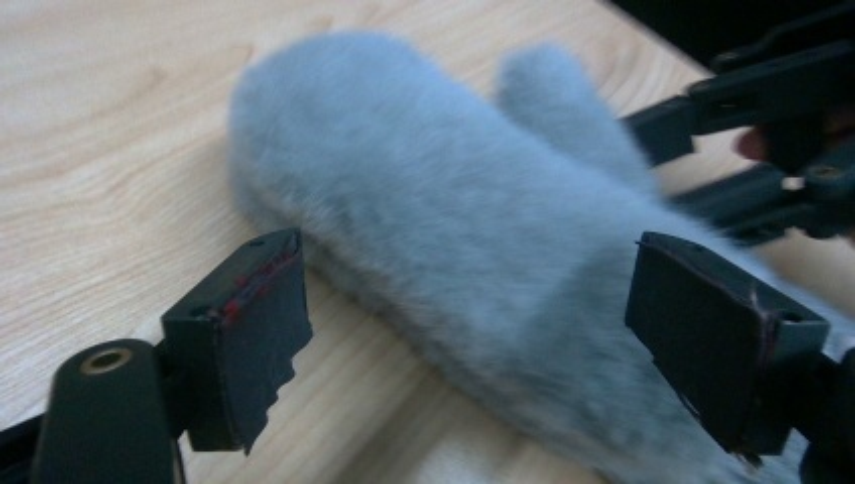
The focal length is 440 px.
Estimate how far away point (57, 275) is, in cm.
12.8
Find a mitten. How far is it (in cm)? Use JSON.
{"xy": [454, 232], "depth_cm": 11.8}
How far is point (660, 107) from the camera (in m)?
0.170
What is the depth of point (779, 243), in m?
0.235
